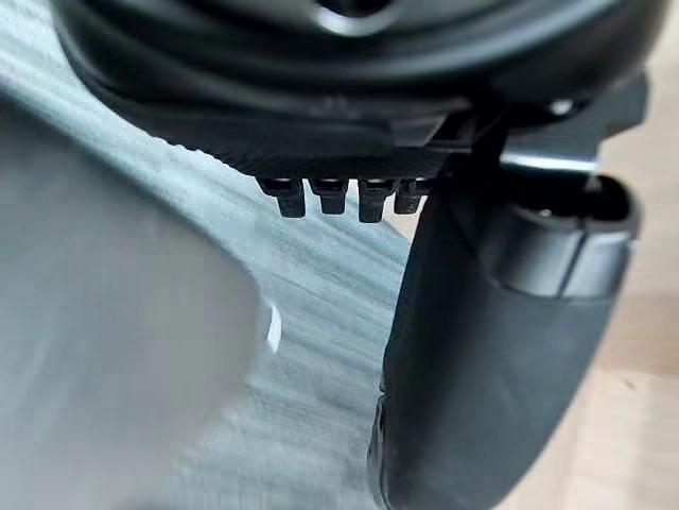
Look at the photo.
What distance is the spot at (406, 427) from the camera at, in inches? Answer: Approx. 2.4 inches.
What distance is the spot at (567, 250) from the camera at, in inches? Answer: Approx. 1.6 inches.
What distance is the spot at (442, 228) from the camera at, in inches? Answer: Approx. 2.0 inches.
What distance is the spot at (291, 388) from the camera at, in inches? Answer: Approx. 20.5 inches.
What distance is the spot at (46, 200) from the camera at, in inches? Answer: Approx. 4.9 inches.
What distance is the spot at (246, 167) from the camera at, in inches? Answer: Approx. 2.9 inches.
